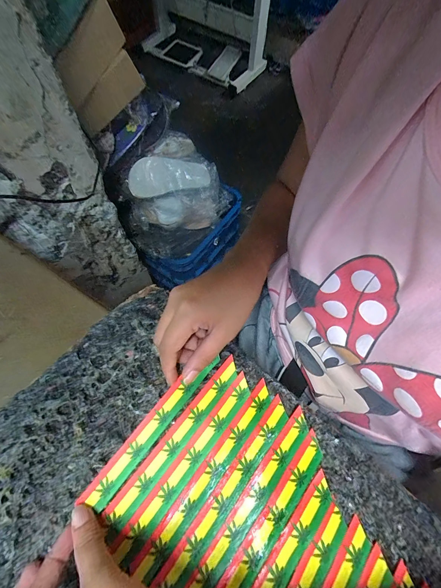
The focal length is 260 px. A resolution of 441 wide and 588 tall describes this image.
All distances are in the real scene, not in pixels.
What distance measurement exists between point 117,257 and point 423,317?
64.5 cm

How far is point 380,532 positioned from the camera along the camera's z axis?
0.689ft

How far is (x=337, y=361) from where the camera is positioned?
29.0 cm

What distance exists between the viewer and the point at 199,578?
19.5 centimetres

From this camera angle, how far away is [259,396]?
0.833 ft

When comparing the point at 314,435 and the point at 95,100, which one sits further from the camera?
the point at 95,100

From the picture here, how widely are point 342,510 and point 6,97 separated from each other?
56.6 cm

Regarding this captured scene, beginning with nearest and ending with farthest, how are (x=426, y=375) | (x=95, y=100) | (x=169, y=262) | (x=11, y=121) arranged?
(x=426, y=375) < (x=11, y=121) < (x=95, y=100) < (x=169, y=262)

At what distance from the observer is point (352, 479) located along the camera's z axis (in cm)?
22.6

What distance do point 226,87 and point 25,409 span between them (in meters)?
2.156

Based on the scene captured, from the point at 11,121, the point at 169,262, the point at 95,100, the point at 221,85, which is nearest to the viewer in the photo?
the point at 11,121

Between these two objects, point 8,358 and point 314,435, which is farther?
point 8,358

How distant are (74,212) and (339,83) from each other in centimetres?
47.2

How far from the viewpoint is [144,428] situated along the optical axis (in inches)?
9.15

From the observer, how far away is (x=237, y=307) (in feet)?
0.762

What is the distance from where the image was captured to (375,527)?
0.211 m

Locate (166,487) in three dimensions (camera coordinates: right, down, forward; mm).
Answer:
(-45, 160, 219)

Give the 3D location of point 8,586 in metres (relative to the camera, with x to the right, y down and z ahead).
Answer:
(-0.154, 0.213, 0.192)

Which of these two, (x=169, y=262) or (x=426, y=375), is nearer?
(x=426, y=375)

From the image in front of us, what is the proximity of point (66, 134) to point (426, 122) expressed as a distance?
462 millimetres

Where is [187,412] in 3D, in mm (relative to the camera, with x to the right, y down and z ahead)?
(-30, 109, 243)

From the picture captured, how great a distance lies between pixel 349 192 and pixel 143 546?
30.9 centimetres

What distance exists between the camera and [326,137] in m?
0.215
